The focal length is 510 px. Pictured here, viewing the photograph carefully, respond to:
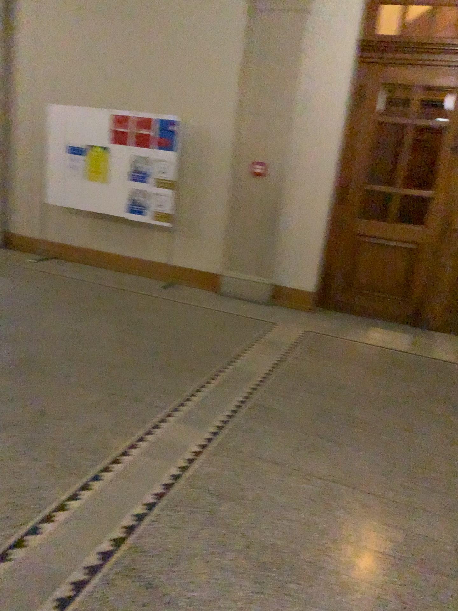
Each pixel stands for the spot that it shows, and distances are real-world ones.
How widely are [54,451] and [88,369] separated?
1025mm

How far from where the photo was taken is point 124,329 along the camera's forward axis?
437 centimetres

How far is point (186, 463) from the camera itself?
8.36ft

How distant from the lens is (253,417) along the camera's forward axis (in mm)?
3098

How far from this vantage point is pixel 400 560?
2.03 m

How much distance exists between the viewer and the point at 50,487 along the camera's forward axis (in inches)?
87.5

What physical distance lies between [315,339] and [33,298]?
2.73 m

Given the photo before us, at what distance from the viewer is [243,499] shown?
2.30m

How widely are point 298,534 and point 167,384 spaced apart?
154 cm

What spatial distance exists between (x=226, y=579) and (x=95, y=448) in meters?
1.02

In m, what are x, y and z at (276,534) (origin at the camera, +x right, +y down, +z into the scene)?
(0.20, 0.97, 2.09)

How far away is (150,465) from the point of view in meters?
2.48

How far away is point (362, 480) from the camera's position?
257 cm

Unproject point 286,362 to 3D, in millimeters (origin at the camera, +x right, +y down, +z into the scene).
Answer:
(466, 513, 4051)

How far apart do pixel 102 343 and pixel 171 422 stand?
1294 mm

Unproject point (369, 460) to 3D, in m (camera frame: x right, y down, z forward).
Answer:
(0.78, 0.89, 2.77)

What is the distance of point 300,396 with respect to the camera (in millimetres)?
3473

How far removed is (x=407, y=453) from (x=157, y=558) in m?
1.65
